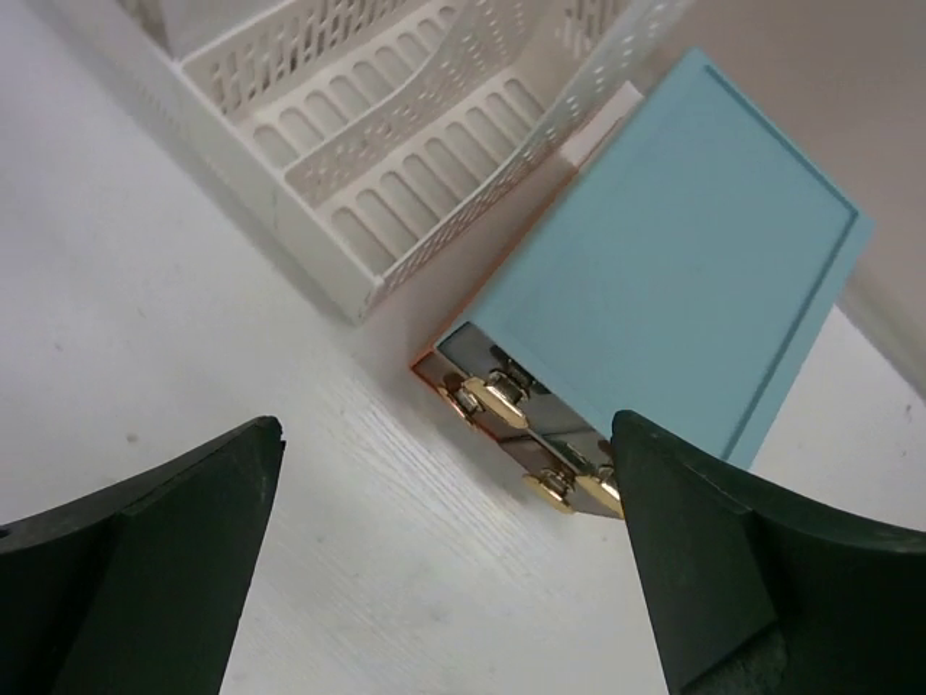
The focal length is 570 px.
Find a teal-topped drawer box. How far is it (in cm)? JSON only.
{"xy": [670, 293], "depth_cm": 30.3}
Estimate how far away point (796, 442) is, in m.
0.489
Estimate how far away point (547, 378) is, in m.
0.271
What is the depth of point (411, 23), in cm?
45.5
